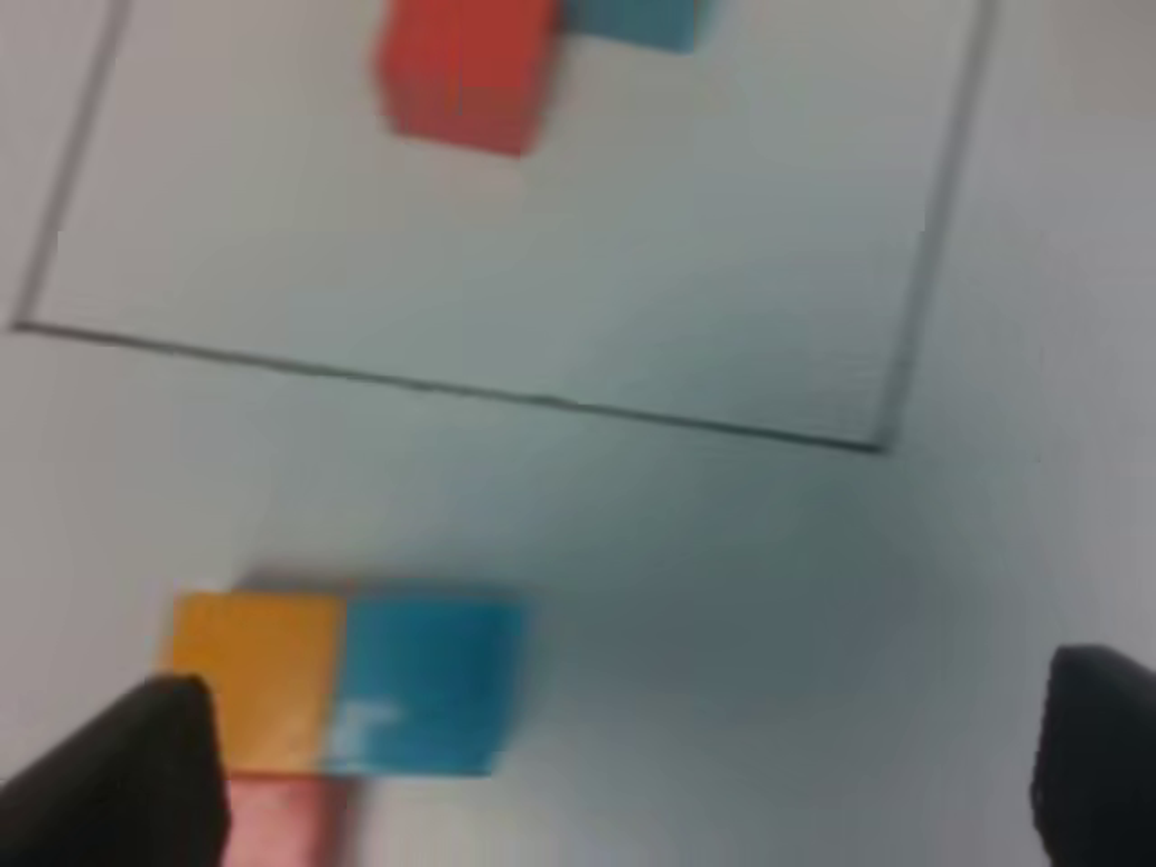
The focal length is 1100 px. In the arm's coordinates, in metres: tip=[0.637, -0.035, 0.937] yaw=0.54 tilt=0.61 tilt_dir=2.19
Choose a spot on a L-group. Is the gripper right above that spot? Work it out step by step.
L-group: pixel (345, 687)
Where the gripper would land: (603, 688)
Error right in the picture ≈ -0.059 m
Error up in the picture ≈ 0.001 m
Picture right, in the arm's axes = (cos(yaw), sin(yaw)) = (cos(0.54), sin(0.54)) = (0.858, 0.514)
Picture up, in the arm's axes = (-sin(yaw), cos(yaw)) = (-0.514, 0.858)
Move = error right * picture right + error up * picture up = -0.059 * (0.858, 0.514) + 0.001 * (-0.514, 0.858) = (-0.051, -0.029) m
Goal = tip + move = (0.637, -0.035) + (-0.051, -0.029) = (0.586, -0.064) m
Length of the move = sqrt((-0.051)^2 + (-0.029)^2) = 0.059 m
Lined up (within 0.02 m)? 0.059 >= 0.02, so no
